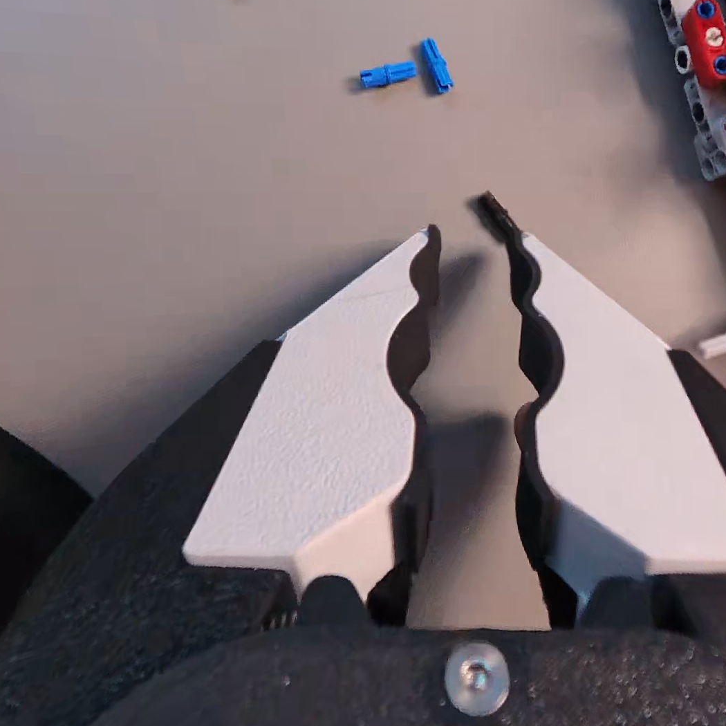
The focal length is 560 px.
When you look at this picture and think about how far things are from the camera, which would you say is nearer, the surface at (x=104, y=568) or the surface at (x=424, y=61)? the surface at (x=104, y=568)
Determine whether the surface at (x=286, y=551) is positioned farther from the camera than the surface at (x=408, y=153). no
What's the straight distance from the surface at (x=348, y=198) over to the surface at (x=286, y=551)? 0.11m
Please report the distance between the lens and the small black pin near (x=495, y=213). 0.15m
How far off is the surface at (x=639, y=544) from whoever took this picture? 0.06m
What depth would a depth sensor at the camera report for the surface at (x=348, y=198)? 0.16m
